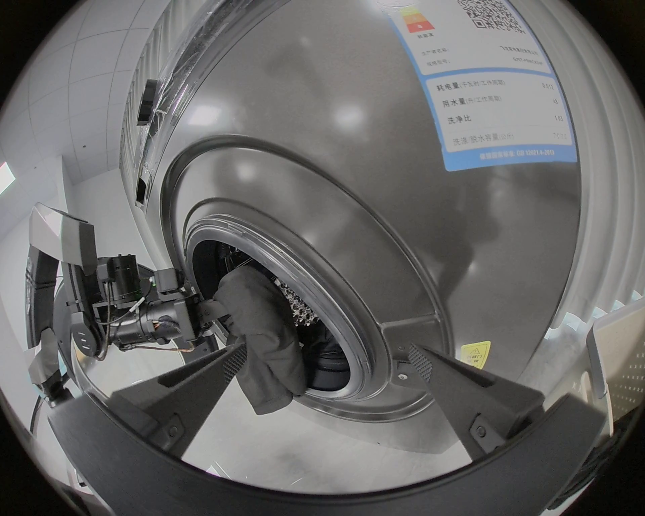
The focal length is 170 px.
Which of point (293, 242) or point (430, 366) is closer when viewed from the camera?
point (430, 366)

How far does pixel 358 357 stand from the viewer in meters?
0.134

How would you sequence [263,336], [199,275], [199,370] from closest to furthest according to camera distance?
[199,370]
[263,336]
[199,275]

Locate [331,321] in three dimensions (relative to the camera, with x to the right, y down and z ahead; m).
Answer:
(0.007, 0.047, 0.125)

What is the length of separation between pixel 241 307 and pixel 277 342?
60mm

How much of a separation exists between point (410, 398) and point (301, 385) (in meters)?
0.160

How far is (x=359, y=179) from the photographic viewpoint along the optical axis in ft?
0.213

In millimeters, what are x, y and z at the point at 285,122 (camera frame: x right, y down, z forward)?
(-17, -61, 65)

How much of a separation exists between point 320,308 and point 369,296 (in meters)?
0.039

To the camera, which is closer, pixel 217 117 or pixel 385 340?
pixel 217 117

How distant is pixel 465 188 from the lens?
48mm

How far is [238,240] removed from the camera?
13.1cm

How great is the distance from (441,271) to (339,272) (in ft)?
0.181

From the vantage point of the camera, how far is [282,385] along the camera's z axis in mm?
220

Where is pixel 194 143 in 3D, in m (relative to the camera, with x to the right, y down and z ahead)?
(-0.094, -0.084, 0.095)

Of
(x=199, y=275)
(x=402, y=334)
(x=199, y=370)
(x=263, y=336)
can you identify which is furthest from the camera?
(x=199, y=275)

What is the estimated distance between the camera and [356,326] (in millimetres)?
120

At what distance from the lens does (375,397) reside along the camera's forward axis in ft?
0.558

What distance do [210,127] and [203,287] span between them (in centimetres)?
28.1

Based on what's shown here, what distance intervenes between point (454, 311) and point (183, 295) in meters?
0.281

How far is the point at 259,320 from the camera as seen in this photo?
0.190 m

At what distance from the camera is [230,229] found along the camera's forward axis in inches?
5.25

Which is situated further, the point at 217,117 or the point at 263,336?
the point at 263,336
